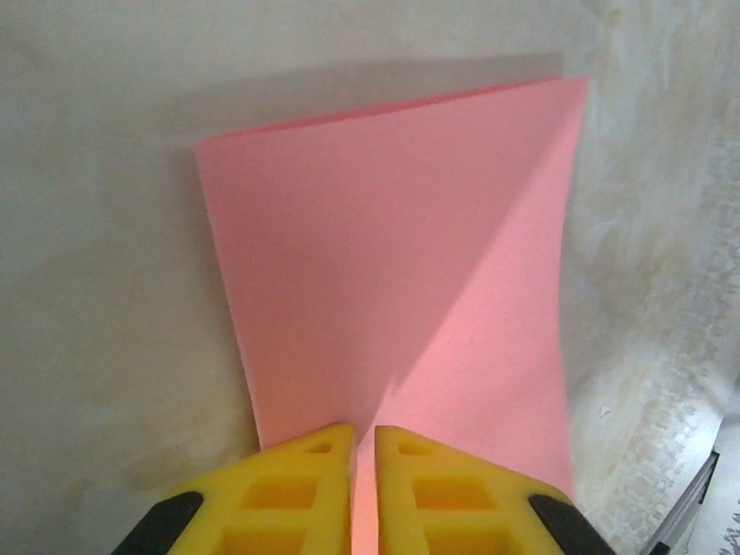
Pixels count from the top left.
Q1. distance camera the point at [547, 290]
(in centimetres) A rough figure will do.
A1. 14 cm

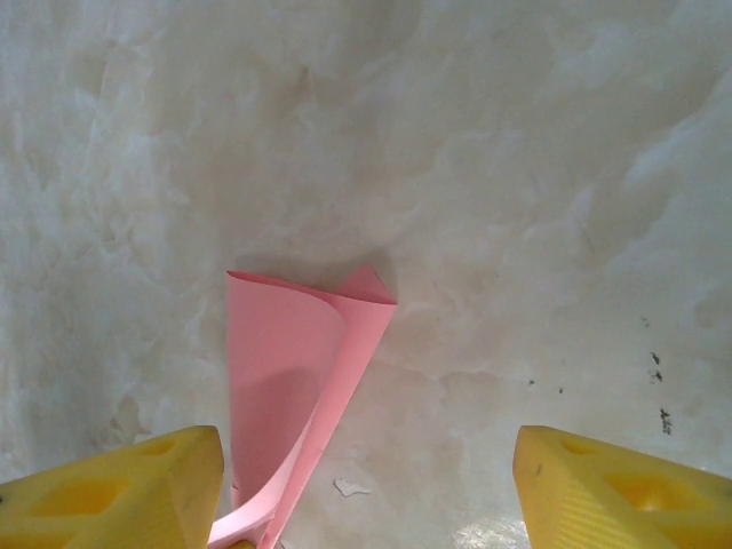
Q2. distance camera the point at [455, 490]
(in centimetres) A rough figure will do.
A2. 15 cm

